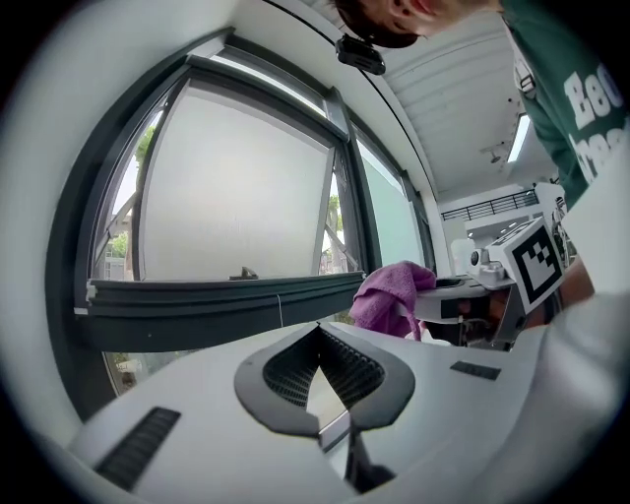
What's the depth to the point at [294, 296]?
Answer: 34.5 centimeters
Is the cloth at [391, 296] at a shallower depth than the point at [402, 199]? Answer yes or no.
Answer: yes
distance from camera to the point at [428, 221]?
Answer: 248.3 centimeters
Has the point at [343, 146] got more than 52 centimeters of space between it and the camera? Answer yes or no.
Answer: yes
Could you tell me how far apart the point at [402, 199] and the cloth at [391, 296] really are?
Answer: 187.3 centimeters
Depth order question: does the point at [335, 220] come after the point at [218, 130] going away from the camera? Answer yes or no.
Answer: yes
At what distance from the camera does the point at [232, 259] appear?
Answer: 51.0 centimeters
